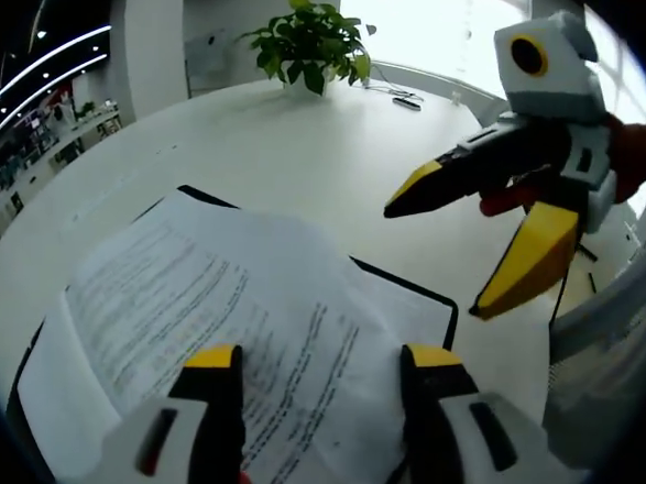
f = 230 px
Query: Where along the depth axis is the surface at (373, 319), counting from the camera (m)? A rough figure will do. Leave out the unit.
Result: 0.13
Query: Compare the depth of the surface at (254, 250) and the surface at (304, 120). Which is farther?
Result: surface at (304, 120)
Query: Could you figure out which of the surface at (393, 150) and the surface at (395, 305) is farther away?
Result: surface at (393, 150)
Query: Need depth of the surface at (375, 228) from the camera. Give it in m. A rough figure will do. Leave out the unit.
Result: 0.21
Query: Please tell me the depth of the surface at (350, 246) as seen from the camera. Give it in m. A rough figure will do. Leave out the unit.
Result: 0.19
